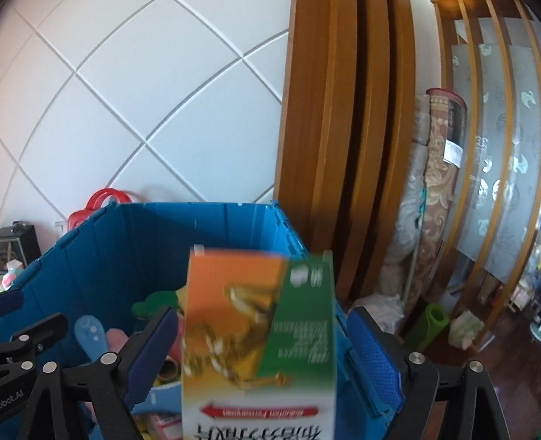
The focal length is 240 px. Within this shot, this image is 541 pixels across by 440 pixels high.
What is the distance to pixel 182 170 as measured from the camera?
707 mm

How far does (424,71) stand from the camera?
2.480ft

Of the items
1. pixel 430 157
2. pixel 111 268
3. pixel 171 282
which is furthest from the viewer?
pixel 430 157

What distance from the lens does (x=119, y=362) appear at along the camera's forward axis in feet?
0.18

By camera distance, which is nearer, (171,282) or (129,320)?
(129,320)

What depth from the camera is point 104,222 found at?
0.40m

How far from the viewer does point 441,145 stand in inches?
30.11

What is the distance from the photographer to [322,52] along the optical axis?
57.9 centimetres

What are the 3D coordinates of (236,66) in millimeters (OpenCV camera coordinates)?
(-103, -495, 634)

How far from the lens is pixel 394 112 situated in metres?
0.69

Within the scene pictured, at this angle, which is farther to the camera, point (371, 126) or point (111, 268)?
point (371, 126)

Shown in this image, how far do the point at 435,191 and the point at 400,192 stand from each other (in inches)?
8.52

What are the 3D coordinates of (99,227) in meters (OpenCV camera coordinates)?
(-0.337, 0.006, 0.377)

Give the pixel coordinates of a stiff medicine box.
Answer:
[258,349]

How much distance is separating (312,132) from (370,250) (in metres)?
0.51

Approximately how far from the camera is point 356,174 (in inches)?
28.80

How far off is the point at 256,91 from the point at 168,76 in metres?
0.29

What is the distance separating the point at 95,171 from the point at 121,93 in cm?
27.1
